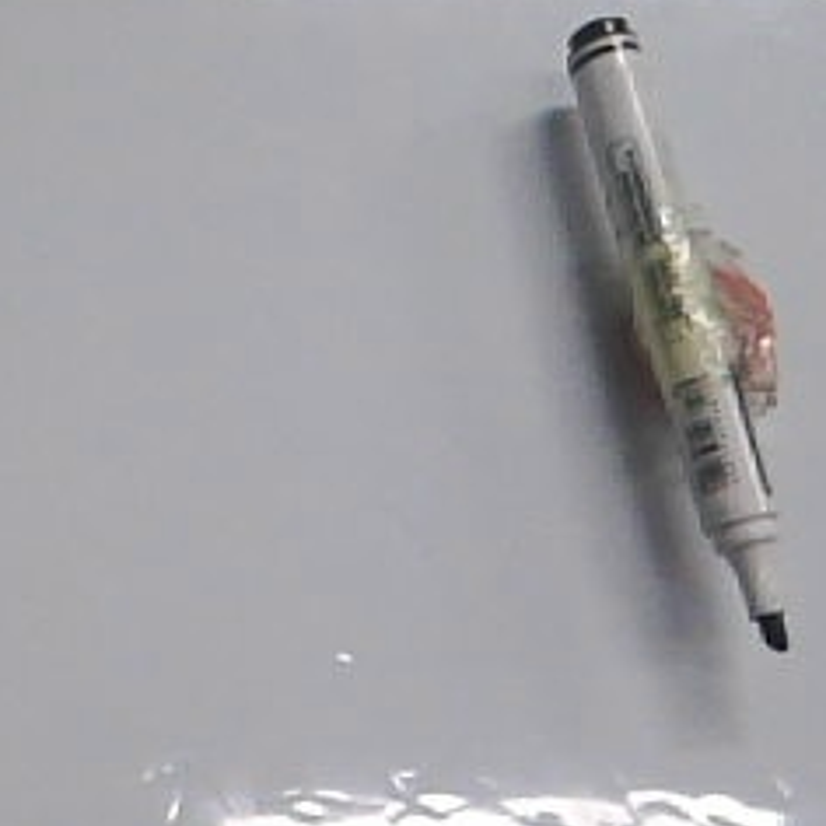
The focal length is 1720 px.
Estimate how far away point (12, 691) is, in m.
0.35
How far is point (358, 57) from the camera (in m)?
0.38
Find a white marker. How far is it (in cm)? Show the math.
Location: (673, 295)
Opposite edges: (586, 27), (785, 650)
Span in the image = √((785 - 586)² + (650 - 27)²) = 654 px
Real span ≈ 13.6 cm
Depth = focal length × real span / span in the image = 1720 × 13.6 / 654 = 35.8 cm
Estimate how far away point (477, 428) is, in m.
0.37
